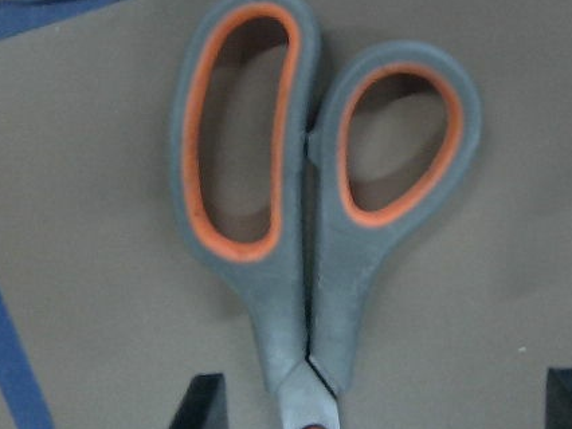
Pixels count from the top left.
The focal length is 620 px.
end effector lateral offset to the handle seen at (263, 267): Left: 0.031 metres
